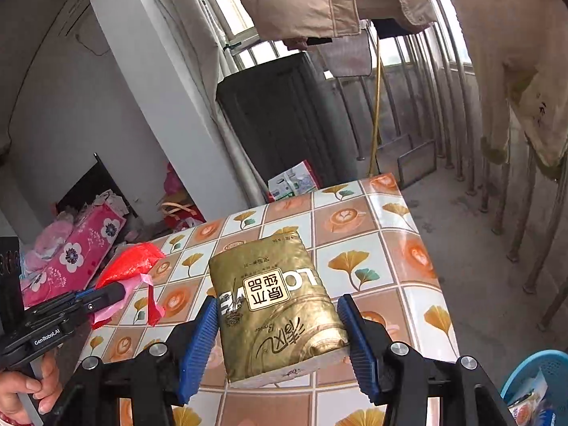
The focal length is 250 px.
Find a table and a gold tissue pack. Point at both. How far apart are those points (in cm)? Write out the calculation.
Table: at (376, 266), depth ≈ 27.4 cm
Gold tissue pack: at (276, 310), depth ≈ 10.1 cm
Offset in the image plane ≈ 11.3 cm
Depth offset = 27.4 - 10.1 = 17.3 cm
Distance = √(offset in the image plane² + depth offset²) = √(11.3² + 17.3²) = 20.7 cm
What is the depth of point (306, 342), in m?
0.091
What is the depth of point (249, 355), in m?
0.093
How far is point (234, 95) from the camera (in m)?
0.916
